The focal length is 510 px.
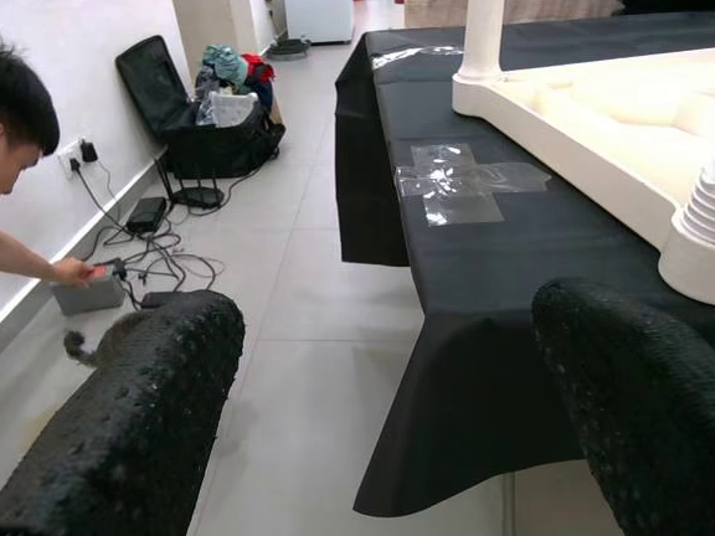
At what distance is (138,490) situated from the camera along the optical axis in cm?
6.2

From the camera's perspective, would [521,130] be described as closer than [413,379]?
No

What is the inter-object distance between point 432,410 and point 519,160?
0.26 metres

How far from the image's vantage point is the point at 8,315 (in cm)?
129.0

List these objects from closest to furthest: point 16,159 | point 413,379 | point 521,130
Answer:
point 413,379
point 521,130
point 16,159

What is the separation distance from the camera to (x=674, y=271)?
28.7cm

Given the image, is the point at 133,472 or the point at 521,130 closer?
the point at 133,472

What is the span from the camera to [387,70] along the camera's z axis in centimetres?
73.5

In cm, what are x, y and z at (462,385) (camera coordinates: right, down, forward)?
(6.2, 6.9, 29.9)

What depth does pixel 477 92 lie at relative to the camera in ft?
1.73

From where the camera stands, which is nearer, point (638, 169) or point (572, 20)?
point (638, 169)

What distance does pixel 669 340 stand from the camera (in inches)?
2.75

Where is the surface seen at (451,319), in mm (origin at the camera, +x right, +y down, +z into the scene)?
(53, 29, 288)

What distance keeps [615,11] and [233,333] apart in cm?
137.3

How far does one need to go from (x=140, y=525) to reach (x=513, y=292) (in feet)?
0.87

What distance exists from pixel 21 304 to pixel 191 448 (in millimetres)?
1528

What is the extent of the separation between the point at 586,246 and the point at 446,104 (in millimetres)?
314

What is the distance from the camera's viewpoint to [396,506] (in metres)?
0.32

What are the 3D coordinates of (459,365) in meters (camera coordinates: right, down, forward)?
(0.059, 0.056, 0.292)

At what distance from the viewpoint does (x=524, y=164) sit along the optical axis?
0.44 metres

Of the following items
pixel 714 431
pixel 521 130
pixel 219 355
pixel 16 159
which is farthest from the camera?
pixel 16 159

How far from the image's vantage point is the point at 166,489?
6.6 cm
